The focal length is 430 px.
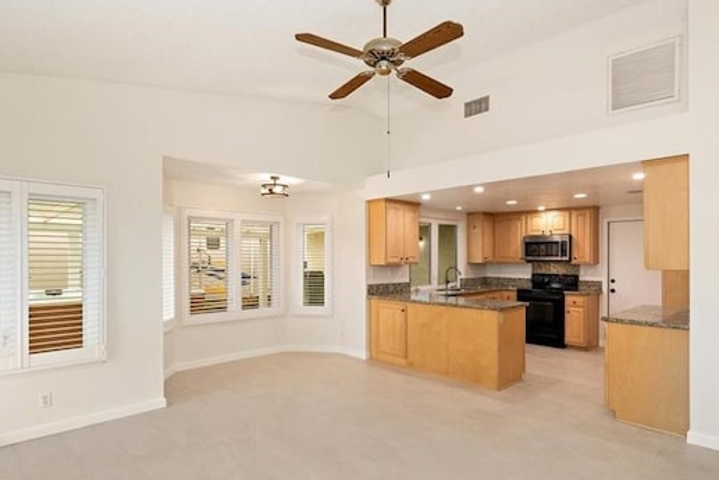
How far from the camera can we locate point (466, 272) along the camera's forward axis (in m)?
7.81

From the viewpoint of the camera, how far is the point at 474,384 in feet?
15.5

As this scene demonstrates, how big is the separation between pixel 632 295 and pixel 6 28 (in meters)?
7.65

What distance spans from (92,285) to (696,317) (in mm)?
5011

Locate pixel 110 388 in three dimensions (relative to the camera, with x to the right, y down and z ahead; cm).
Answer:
(-229, 138, 392)

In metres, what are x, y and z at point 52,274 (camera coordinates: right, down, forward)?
(-2.62, 0.30, 3.66)

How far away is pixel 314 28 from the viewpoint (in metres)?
3.55

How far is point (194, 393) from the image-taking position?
182 inches

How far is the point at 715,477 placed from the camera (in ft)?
8.78

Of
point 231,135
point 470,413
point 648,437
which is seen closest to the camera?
point 648,437

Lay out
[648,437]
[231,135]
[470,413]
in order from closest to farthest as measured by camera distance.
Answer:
[648,437]
[470,413]
[231,135]

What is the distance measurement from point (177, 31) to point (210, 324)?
12.5 ft

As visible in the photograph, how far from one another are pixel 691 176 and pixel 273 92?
4.07 metres

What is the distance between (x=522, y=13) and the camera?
3.67 m

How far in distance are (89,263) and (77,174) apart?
793mm

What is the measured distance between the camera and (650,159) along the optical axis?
11.4 feet

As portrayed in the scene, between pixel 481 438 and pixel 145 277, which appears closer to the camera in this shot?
pixel 481 438

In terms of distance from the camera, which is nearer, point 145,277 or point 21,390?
point 21,390

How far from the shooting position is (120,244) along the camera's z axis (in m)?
4.02

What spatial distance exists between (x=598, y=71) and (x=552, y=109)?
0.54 meters

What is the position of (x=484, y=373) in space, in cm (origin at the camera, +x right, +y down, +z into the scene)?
(139, 148, 464)

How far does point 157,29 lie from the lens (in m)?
3.23

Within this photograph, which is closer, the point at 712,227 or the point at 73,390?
the point at 712,227
